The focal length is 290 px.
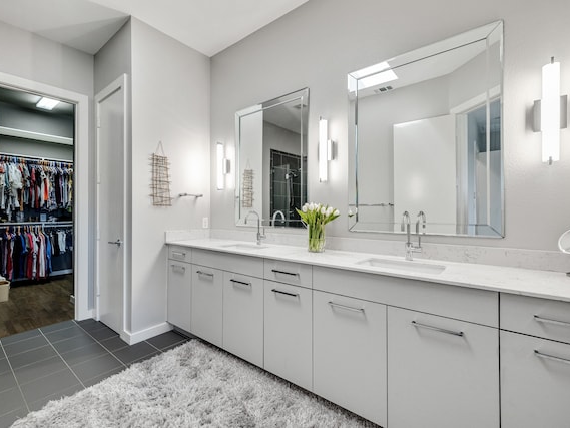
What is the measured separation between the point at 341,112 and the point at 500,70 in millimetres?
993

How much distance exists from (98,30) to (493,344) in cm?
383

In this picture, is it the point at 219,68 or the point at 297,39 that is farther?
the point at 219,68

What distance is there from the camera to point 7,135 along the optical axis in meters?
4.40

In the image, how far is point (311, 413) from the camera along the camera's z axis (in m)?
1.65

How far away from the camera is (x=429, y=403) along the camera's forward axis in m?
1.35

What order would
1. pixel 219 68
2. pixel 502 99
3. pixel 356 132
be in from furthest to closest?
pixel 219 68
pixel 356 132
pixel 502 99

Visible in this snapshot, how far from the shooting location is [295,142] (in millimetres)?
2600

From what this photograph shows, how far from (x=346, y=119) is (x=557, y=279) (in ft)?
5.17

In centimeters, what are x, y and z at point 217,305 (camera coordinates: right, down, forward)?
(-55, 74, 233)

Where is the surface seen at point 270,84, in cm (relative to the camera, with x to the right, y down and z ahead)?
(-14, -124, 276)

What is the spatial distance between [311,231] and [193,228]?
1465 millimetres

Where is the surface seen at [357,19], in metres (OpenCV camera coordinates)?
(0.54, -1.47, 2.20)

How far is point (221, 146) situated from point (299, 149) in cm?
100

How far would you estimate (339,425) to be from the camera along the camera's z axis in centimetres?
158

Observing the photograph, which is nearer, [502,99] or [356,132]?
[502,99]

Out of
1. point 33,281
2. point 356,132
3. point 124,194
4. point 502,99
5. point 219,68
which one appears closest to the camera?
point 502,99

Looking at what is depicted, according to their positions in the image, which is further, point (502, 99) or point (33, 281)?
point (33, 281)

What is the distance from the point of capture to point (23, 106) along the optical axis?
4352mm

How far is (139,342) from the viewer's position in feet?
8.40

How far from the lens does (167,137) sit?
2.85 m

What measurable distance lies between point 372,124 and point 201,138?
1888 mm

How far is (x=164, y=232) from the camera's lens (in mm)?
2824
